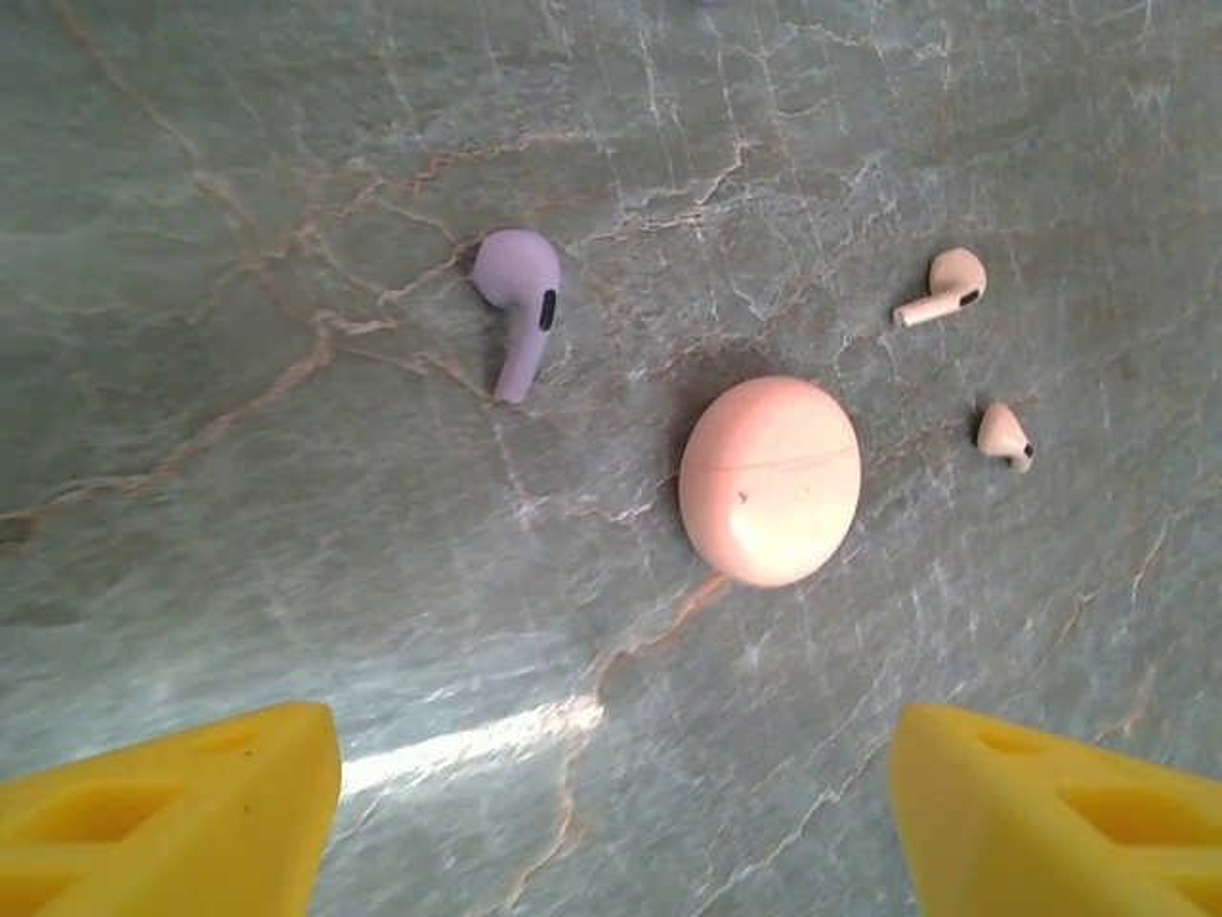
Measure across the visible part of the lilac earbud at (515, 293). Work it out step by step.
True size ≈ 3.2 cm
Edges: (515, 230), (515, 402)
Apparent size = 402 - 230 = 172 px
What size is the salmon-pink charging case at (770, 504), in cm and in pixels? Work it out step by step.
True size ≈ 4.8 cm
Edges: (770, 377), (770, 585)
Apparent size = 585 - 377 = 208 px
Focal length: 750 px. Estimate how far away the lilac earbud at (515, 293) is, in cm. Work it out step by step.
Depth = focal length × true size / apparent size = 750 × 3.2 / 172 = 14.0 cm
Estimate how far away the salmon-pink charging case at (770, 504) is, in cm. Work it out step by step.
Depth = focal length × true size / apparent size = 750 × 4.8 / 208 = 17.3 cm
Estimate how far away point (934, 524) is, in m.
0.234
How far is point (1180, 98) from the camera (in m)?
0.293
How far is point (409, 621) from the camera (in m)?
0.147
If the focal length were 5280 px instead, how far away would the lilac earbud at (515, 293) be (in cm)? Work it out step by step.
Depth = focal length × true size / apparent size = 5280 × 3.2 / 172 = 98.2 cm
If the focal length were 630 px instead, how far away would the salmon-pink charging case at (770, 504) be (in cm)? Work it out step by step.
Depth = focal length × true size / apparent size = 630 × 4.8 / 208 = 14.5 cm
